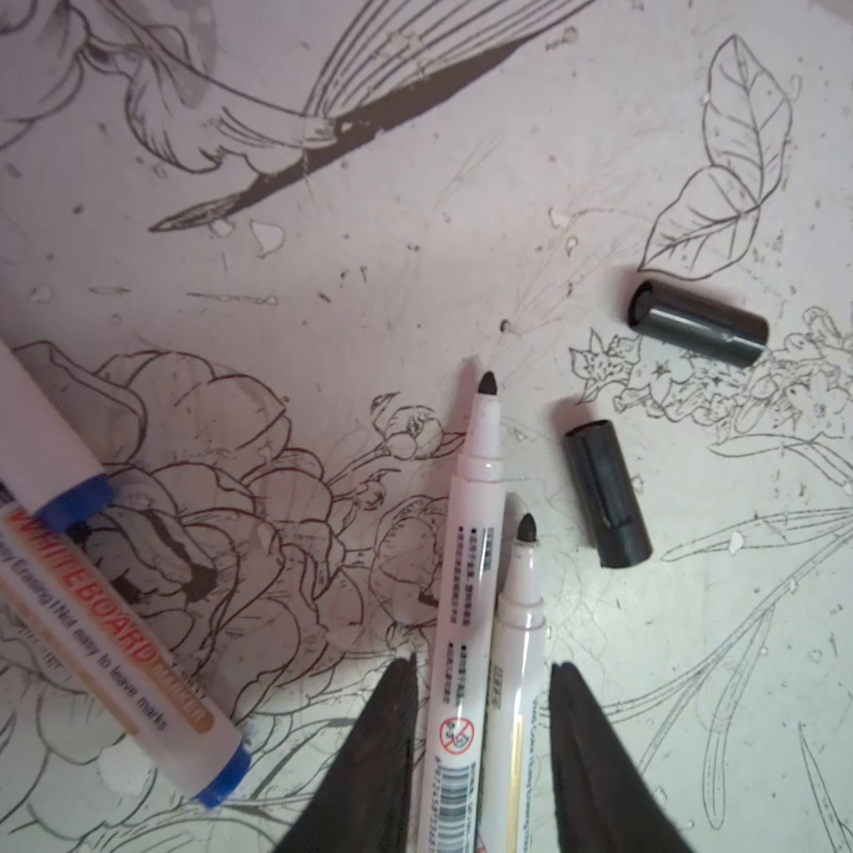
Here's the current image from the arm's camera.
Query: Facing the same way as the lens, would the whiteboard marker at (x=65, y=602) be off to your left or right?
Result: left
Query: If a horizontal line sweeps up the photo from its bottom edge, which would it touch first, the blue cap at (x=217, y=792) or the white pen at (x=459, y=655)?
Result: the blue cap
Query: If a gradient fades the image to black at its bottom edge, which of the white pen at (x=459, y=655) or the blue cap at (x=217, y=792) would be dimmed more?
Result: the blue cap
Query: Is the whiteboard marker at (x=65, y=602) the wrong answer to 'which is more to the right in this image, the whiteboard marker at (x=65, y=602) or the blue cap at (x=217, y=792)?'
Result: yes
